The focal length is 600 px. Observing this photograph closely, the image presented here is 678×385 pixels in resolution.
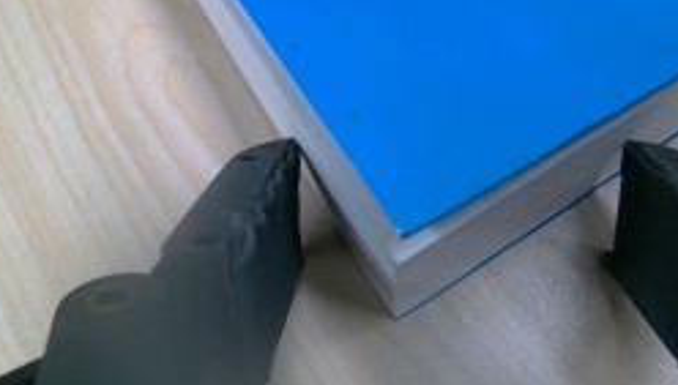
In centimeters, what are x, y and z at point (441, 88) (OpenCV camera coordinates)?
(1.4, -1.4, 8.1)

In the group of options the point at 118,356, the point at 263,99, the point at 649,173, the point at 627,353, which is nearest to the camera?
the point at 118,356

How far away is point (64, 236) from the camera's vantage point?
0.119 metres

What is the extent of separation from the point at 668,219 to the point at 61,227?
0.106m

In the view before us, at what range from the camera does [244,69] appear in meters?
0.123

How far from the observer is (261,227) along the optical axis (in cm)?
7.5

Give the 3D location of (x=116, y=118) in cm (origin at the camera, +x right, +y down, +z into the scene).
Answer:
(-4.6, -1.6, 12.8)

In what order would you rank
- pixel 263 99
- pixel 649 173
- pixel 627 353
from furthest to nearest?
pixel 263 99 > pixel 627 353 > pixel 649 173

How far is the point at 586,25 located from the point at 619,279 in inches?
1.87

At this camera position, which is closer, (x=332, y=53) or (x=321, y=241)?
(x=332, y=53)

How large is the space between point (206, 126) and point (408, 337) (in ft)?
0.192

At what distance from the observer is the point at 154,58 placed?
5.22 inches

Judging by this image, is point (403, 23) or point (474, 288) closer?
point (403, 23)

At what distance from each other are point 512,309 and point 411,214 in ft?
0.139

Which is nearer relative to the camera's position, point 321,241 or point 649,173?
point 649,173

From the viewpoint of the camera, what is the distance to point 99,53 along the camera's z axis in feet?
0.443

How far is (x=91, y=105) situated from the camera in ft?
0.427

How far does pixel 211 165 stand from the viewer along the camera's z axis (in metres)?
0.122

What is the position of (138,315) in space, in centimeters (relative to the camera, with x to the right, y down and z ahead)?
(-1.9, 1.2, 6.2)

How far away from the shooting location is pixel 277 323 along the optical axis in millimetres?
87

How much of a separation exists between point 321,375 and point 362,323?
0.036ft

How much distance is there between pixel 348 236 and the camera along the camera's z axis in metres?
0.105

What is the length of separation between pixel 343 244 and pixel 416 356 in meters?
0.024
